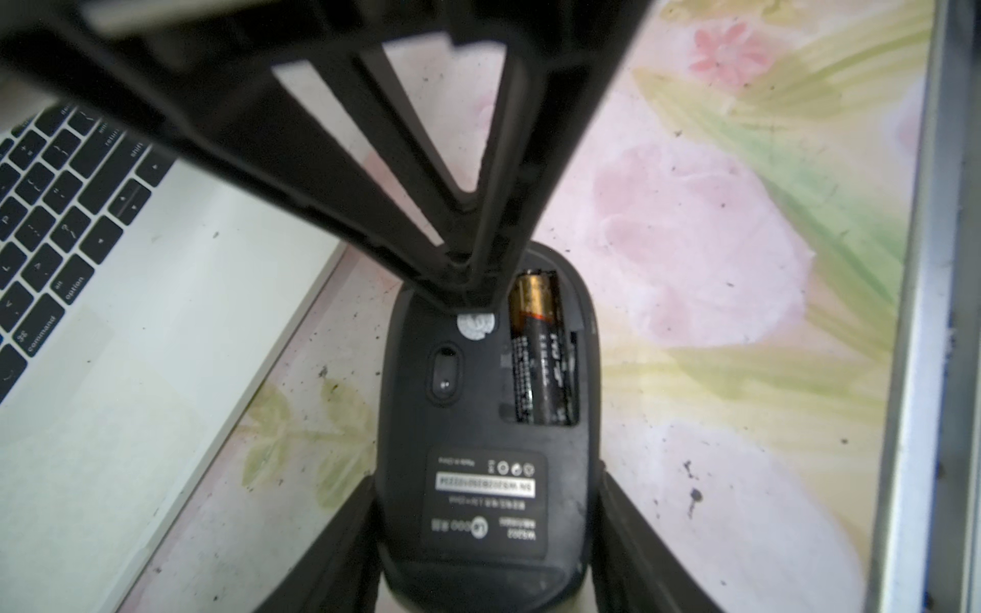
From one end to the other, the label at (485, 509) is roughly 1.1 inches.
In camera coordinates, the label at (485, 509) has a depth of 3.1 inches.
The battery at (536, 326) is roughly 0.6 inches across.
